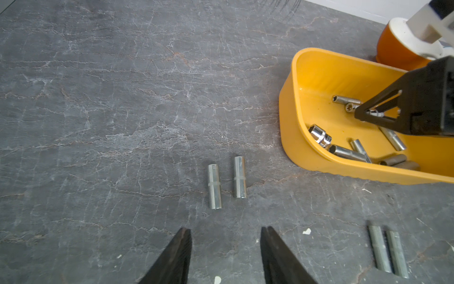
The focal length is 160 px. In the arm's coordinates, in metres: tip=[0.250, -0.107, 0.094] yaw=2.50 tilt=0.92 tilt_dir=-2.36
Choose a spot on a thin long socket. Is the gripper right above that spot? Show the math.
Thin long socket: at (383, 265)
Going straight down, the gripper lands at: (209, 228)
Error right in the picture: about 0.205 m
Error up in the picture: about -0.038 m
Picture right, in the arm's axes = (cos(yaw), sin(yaw)) = (cos(2.50), sin(2.50)) = (-0.801, 0.598)
Picture up, in the arm's axes = (-sin(yaw), cos(yaw)) = (-0.598, -0.801)
Move = error right * picture right + error up * picture up = 0.205 * (-0.801, 0.598) + (-0.038) * (-0.598, -0.801) = (-0.141, 0.153) m
Goal = tip + move = (0.250, -0.107) + (-0.141, 0.153) = (0.109, 0.046) m
Distance to move = sqrt((-0.141)^2 + 0.153^2) = 0.208 m
Lined up (within 0.02 m)? 0.208 >= 0.02, so no
